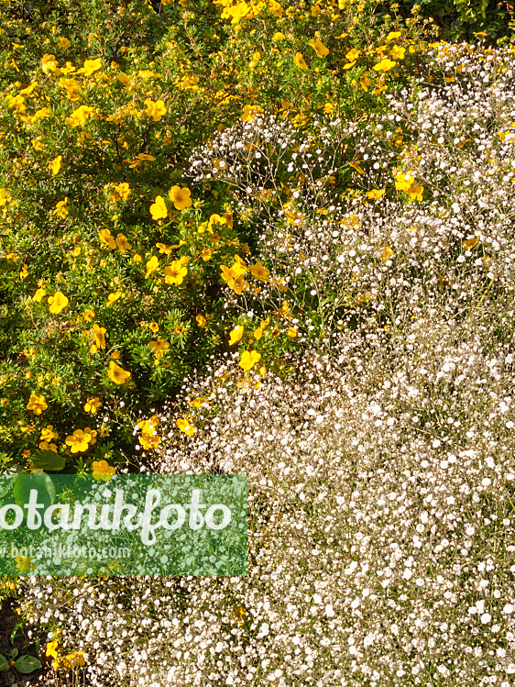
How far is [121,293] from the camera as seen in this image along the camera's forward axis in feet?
10.6

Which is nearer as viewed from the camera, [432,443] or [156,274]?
[432,443]

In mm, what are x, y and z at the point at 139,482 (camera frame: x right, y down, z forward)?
(-499, 589, 3253)

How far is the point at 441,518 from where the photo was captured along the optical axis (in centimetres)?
259

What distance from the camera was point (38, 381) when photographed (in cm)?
307

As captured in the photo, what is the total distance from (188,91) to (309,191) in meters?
0.82

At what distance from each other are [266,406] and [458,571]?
1.13 meters

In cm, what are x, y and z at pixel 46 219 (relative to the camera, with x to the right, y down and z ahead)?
(-105, -62, 379)

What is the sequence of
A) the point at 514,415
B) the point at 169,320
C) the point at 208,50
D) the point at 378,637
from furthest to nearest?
the point at 208,50, the point at 169,320, the point at 514,415, the point at 378,637

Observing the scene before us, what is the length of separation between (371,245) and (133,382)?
128 centimetres

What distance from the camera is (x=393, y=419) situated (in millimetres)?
2805

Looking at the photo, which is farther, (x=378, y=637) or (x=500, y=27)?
(x=500, y=27)

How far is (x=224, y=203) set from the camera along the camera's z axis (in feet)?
13.0

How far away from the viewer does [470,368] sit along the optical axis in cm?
294

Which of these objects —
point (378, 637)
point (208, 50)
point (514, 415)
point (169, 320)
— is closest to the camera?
point (378, 637)

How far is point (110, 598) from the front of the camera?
9.98 ft

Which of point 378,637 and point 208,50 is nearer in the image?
point 378,637

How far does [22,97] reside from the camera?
3.94 meters

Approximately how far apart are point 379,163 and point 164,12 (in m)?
2.76

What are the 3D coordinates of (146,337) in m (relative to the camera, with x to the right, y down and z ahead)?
(-0.48, -0.02, 3.32)

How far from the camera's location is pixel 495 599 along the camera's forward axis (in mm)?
2452

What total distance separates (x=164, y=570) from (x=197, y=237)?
1.42 m

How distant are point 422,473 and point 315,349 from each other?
0.97 m
